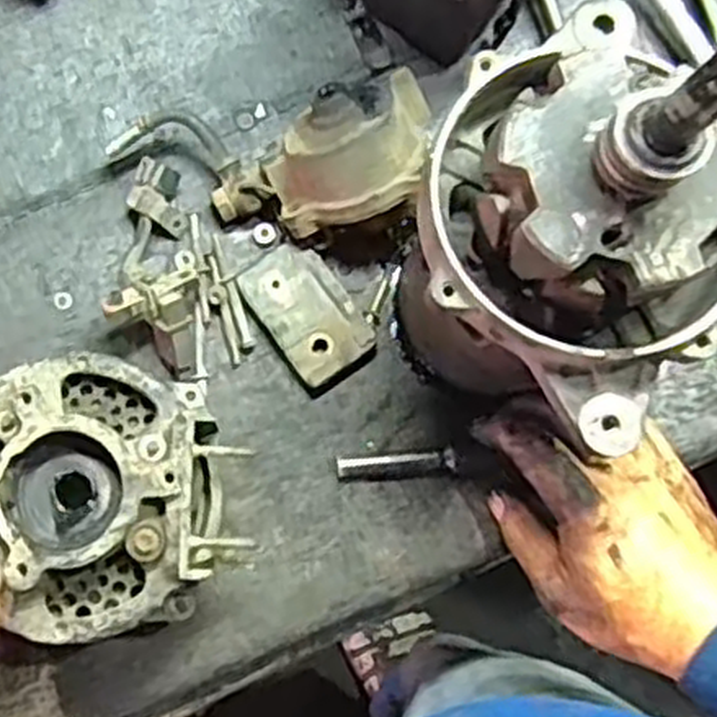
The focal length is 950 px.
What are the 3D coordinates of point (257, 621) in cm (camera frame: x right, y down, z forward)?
(-5.6, 13.9, 51.9)

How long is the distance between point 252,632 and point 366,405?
0.137 metres

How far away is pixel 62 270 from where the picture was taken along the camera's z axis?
0.532 meters

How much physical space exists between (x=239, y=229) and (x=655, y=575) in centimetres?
28.0

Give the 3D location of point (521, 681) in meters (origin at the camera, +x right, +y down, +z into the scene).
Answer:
(0.095, 0.193, 0.616)

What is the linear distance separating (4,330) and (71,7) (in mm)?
209

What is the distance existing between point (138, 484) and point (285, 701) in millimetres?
943

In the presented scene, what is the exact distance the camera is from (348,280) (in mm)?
560

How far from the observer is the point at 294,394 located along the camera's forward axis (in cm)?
54.4

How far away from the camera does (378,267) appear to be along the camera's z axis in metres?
0.558

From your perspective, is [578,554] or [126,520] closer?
[126,520]

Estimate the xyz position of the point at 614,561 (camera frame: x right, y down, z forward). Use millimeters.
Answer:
(115, 91, 470)

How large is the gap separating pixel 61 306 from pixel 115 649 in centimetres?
18.9

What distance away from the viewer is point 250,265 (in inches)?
21.17

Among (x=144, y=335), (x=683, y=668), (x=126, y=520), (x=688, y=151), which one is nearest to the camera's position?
(x=688, y=151)

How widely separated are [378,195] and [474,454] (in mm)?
148

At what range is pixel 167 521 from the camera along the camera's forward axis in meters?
0.424

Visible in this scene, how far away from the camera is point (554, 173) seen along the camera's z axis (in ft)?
1.175

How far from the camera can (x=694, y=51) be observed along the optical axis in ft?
1.957

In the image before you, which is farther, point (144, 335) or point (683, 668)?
point (144, 335)

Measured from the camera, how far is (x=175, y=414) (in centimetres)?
43.9

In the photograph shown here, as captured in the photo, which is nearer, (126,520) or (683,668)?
(126,520)

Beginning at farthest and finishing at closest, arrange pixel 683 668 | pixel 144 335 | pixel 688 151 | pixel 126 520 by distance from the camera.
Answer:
pixel 144 335 → pixel 683 668 → pixel 126 520 → pixel 688 151
